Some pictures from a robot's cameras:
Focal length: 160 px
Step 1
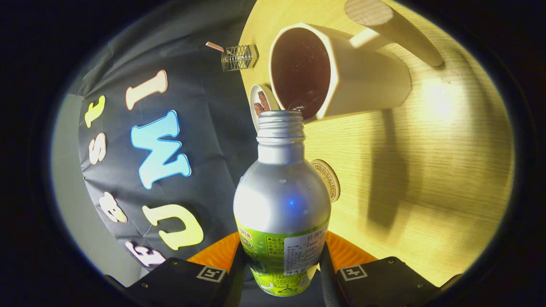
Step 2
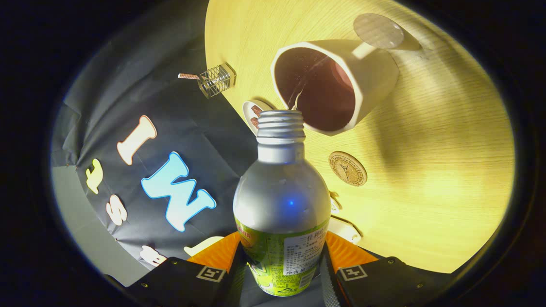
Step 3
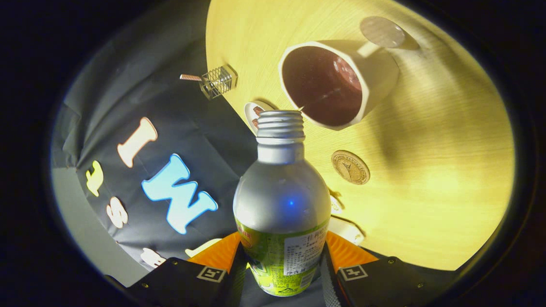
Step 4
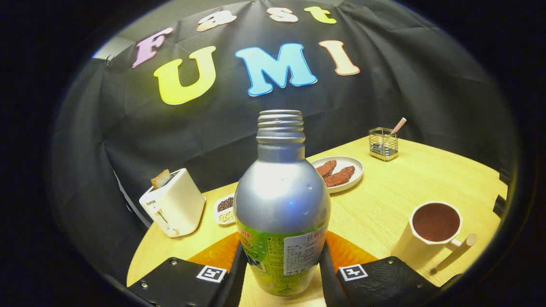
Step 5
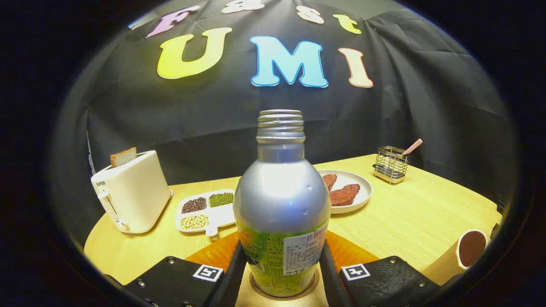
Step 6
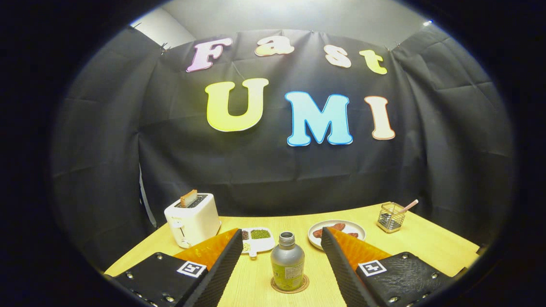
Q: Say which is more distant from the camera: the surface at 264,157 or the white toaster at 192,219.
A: the surface at 264,157
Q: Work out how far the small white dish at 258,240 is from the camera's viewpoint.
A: about 0.449 m
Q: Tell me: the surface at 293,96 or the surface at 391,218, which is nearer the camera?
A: the surface at 391,218
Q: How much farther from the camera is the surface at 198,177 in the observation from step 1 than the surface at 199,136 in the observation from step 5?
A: 0.147 m
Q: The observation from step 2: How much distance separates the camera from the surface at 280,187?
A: about 0.078 m
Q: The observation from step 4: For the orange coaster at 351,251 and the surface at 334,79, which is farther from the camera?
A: the surface at 334,79
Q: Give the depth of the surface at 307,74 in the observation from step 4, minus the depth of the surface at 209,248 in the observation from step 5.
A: 0.591 m
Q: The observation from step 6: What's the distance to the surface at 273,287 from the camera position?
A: about 0.237 m
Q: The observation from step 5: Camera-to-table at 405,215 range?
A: about 0.223 m
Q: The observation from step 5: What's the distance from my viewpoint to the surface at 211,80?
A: about 0.503 m
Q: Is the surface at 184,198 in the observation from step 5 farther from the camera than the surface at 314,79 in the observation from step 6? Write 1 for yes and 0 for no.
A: 0
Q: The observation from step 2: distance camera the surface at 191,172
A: about 0.679 m
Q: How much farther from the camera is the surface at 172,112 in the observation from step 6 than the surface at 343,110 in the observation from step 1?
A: 0.598 m
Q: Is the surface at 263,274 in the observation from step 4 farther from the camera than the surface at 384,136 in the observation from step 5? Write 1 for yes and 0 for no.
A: 0
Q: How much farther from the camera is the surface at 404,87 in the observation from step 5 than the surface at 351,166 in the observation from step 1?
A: 0.367 m
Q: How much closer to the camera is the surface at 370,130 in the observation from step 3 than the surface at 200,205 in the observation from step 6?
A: 0.191 m
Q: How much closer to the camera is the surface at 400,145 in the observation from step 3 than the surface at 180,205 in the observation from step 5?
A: 0.116 m
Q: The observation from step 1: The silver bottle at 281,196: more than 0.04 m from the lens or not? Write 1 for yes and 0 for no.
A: 1
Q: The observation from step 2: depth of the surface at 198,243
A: about 0.626 m
